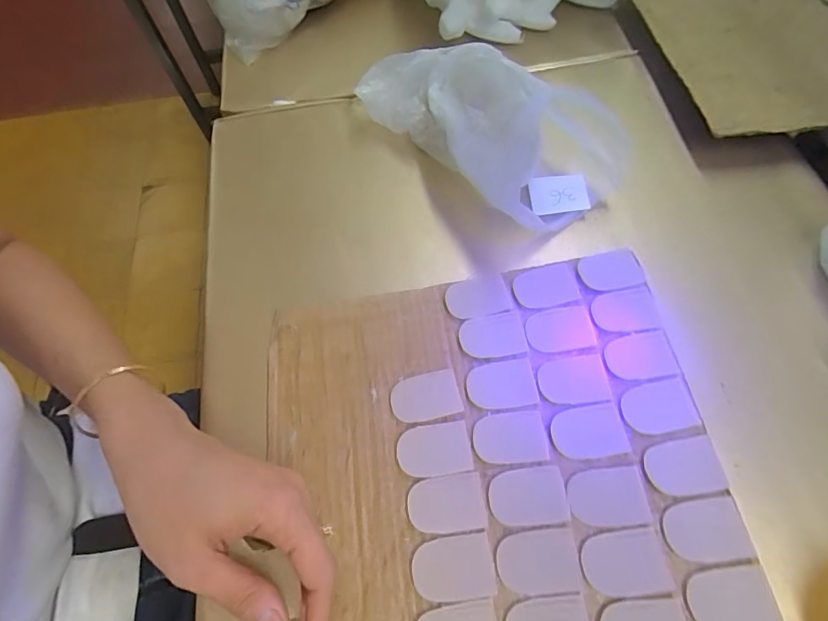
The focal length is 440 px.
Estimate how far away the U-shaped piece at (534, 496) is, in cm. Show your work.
Edges: (488, 496), (566, 496)
Physical size: about 4.9 cm
Size in the image = 566 - 488 = 78 px
Distance = focal length * physical size / size in the image = 440 * 4.9 / 78 = 27.6 cm
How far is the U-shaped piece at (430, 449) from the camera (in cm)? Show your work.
Edges: (396, 456), (470, 445)
Physical size: about 4.9 cm
Size in the image = sqrt((470 - 396)^2 + (456 - 445)^2) = 75 px
Distance = focal length * physical size / size in the image = 440 * 4.9 / 75 = 28.7 cm
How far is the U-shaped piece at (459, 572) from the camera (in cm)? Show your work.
Edges: (411, 568), (494, 568)
Physical size: about 4.9 cm
Size in the image = 494 - 411 = 83 px
Distance = focal length * physical size / size in the image = 440 * 4.9 / 83 = 26.0 cm
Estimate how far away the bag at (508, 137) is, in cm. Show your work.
Edges: (404, 52), (605, 197)
Physical size: about 20.7 cm
Size in the image = sqrt((605 - 404)^2 + (197 - 52)^2) = 248 px
Distance = focal length * physical size / size in the image = 440 * 20.7 / 248 = 36.7 cm
